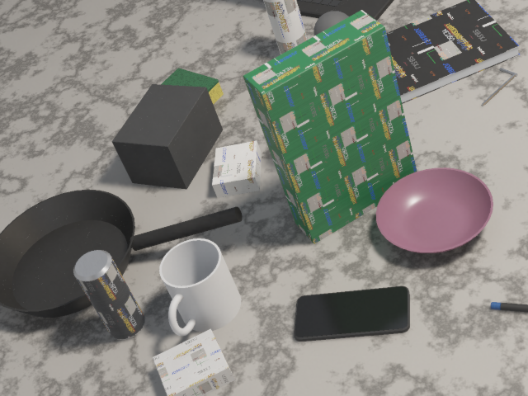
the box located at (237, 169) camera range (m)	1.48
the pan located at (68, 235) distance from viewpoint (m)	1.52
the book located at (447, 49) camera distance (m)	1.57
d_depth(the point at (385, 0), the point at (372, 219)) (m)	0.35
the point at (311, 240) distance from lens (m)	1.37
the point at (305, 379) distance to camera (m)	1.21
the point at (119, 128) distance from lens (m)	1.69
